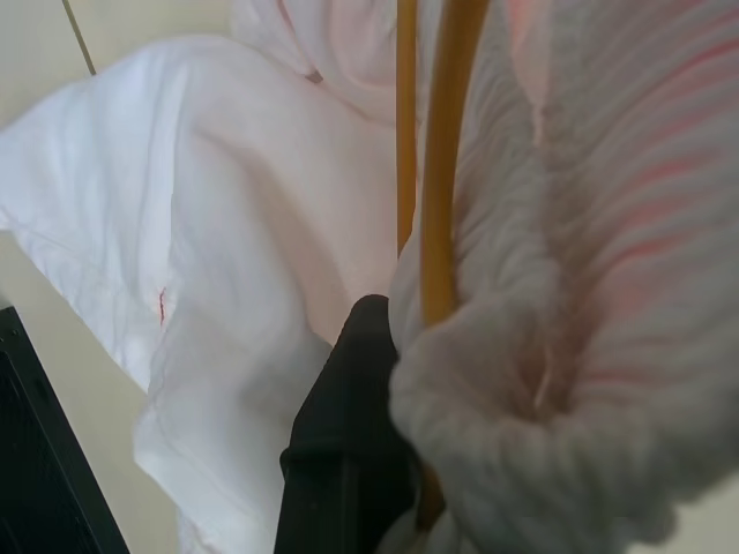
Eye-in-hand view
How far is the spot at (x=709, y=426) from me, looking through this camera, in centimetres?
roughly 6 cm
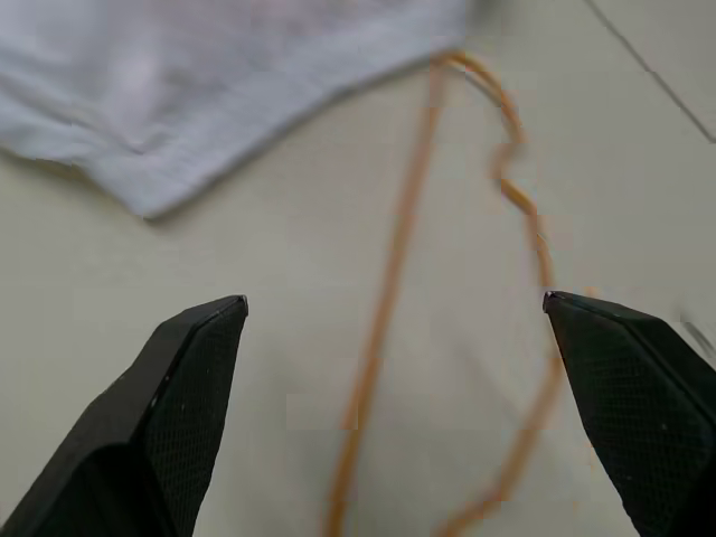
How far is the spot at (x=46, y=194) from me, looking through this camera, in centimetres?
roughly 15 cm
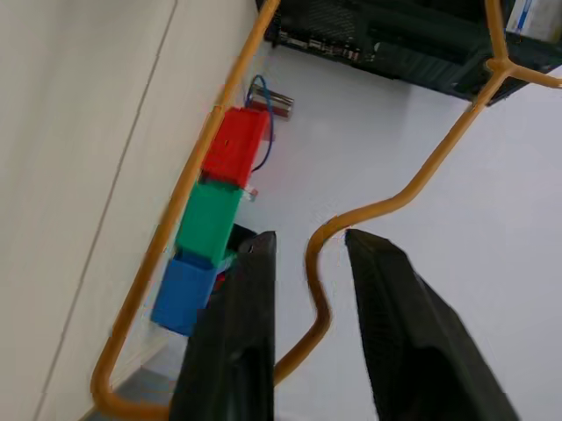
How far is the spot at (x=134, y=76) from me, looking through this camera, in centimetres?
roughly 27 cm
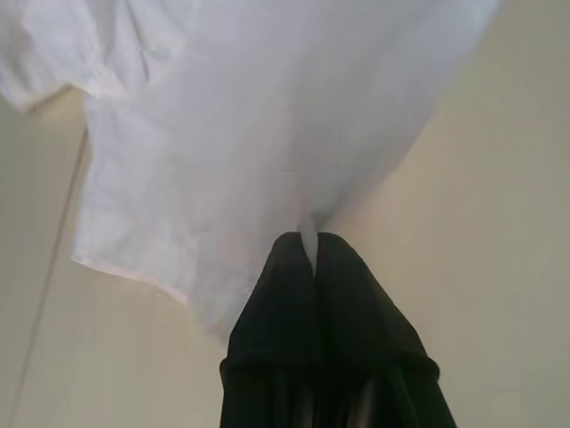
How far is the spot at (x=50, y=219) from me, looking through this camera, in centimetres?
roughly 27 cm
